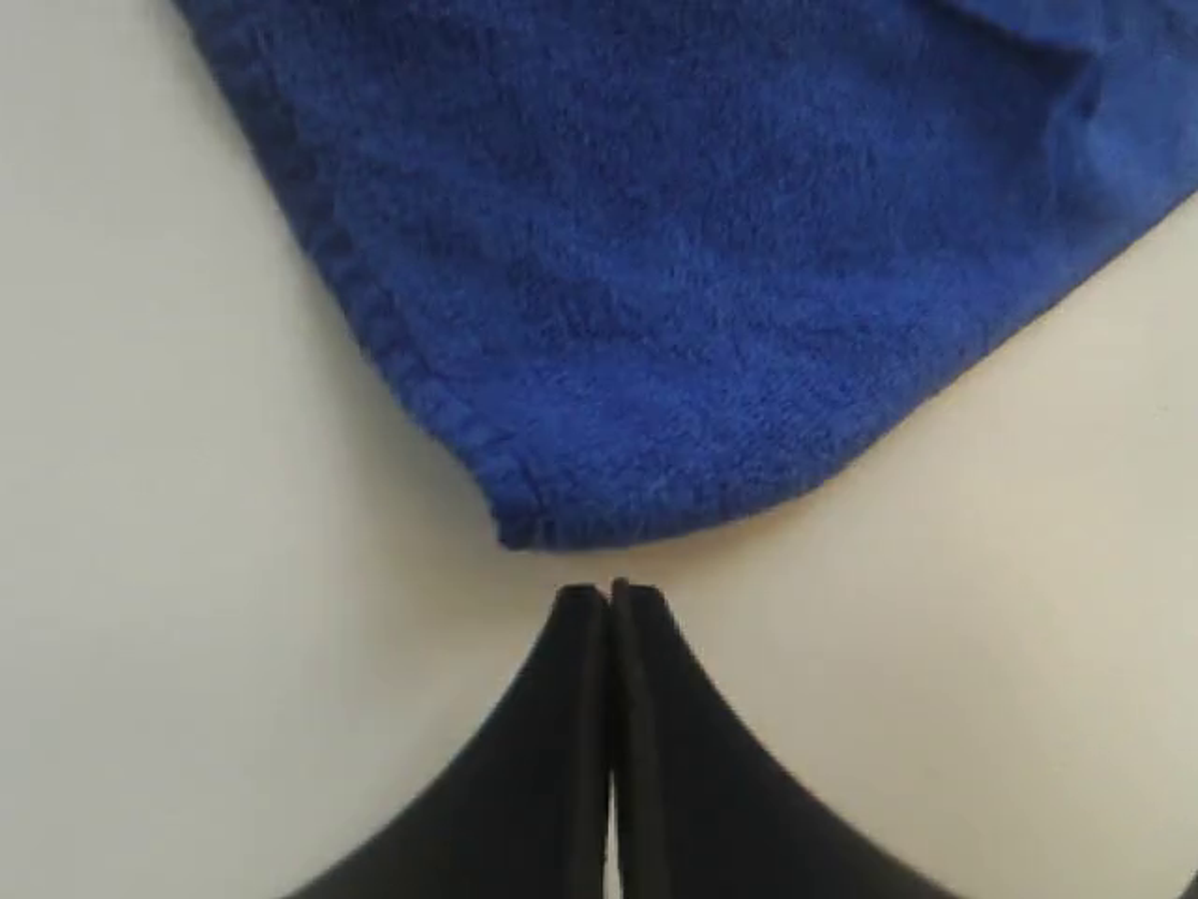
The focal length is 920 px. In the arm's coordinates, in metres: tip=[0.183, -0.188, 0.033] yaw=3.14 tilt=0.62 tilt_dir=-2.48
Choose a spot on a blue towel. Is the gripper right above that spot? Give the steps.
Blue towel: at (656, 251)
Going straight down, the gripper lands at: (549, 626)
Gap right in the picture: about 0.017 m
Gap up in the picture: about 0.055 m
Picture right, in the arm's axes = (cos(yaw), sin(yaw)) = (cos(3.14), sin(3.14)) = (-1.000, 0.002)
Picture up, in the arm's axes = (-sin(yaw), cos(yaw)) = (-0.002, -1.000)
Move = gap right * picture right + gap up * picture up = 0.017 * (-1.000, 0.002) + 0.055 * (-0.002, -1.000) = (-0.017, -0.055) m
Target = tip + move = (0.183, -0.188) + (-0.017, -0.055) = (0.166, -0.243) m
Length of the move = sqrt((-0.017)^2 + (-0.055)^2) = 0.058 m
Lined up (within 0.02 m)? 0.058 >= 0.02, so no
